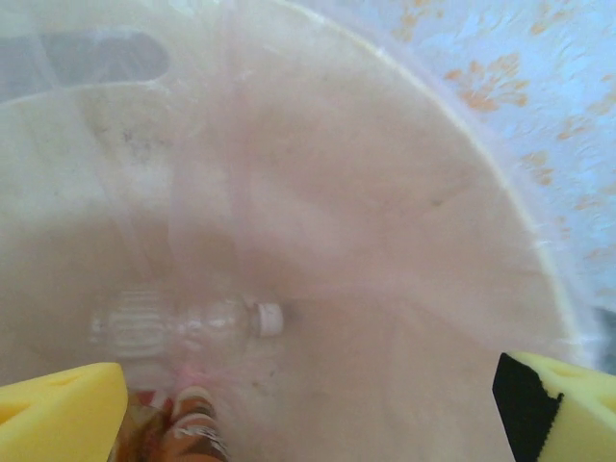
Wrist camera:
<question>Let me know the depth of the point at (x=295, y=84).
Options: 16.0cm | 23.1cm | 7.6cm | 11.0cm</question>
<answer>16.0cm</answer>
<question>Range to the point at (x=96, y=150)?
Options: 11.5cm | 57.1cm | 33.5cm | 19.6cm</question>
<answer>19.6cm</answer>
<question>For this image, determine the depth of the point at (x=403, y=107).
Options: 7.0cm | 13.9cm</question>
<answer>13.9cm</answer>
